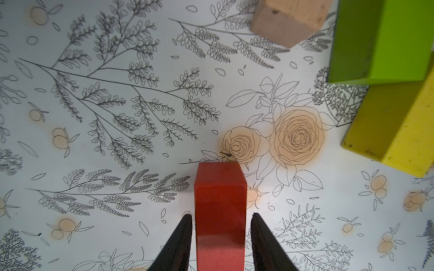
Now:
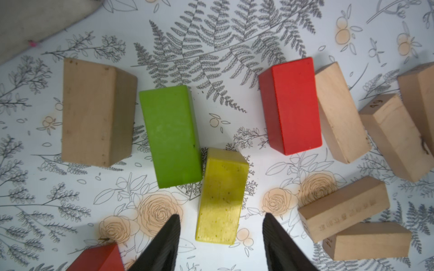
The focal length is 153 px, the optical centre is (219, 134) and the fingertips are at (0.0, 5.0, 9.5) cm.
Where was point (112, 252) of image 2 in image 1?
[236, 172]
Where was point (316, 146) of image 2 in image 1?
out of view
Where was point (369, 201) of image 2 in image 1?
out of view
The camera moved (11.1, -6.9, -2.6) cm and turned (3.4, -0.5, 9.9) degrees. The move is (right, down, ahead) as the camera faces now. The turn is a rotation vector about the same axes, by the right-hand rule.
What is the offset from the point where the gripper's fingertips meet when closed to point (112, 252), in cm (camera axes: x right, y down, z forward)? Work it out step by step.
Match in image 1: (236, 172)
Lens distortion: small
Corrected for the turn = (236, 172) rotated by (-3.4, 0.5, -9.9) degrees = (245, 178)
Disparity in x = 245 - 112 = 133 px
Pixels from centre = 245 - 219 = 26 px
Depth = (focal length · move right - pixels from centre · move ahead) / disparity = (153 · 11.1 - 26 · (-2.6)) / 133 = (1698.3 - (-67.6)) / 133 = 1765.9 / 133 = 13.3 cm
Right of the camera ≈ -9.3 cm
Down from the camera ≈ 9.7 cm
From the fingertips = (right, down, depth) - fingertips = (-9.3, 9.7, 13.3) - (0.0, 5.0, 9.5) = (-9.3, 4.7, 3.8) cm
Is that point where the fingertips would close? no
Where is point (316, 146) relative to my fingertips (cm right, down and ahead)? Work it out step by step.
Match in image 1: out of view, so can't triangulate
Estimated depth ≈ 10.8 cm
Right of the camera = (x - centre x) · depth / focal length = (316 - 219) · 10.8 / 153 = 6.8 cm
Down from the camera = (y - centre y) · depth / focal length = (146 - 134) · 10.8 / 153 = 0.8 cm
From the fingertips = (right, down, depth) - fingertips = (6.8, 0.8, 10.8) - (0.0, 5.0, 9.5) = (6.8, -4.2, 1.3) cm
Is that point where the fingertips would close? no
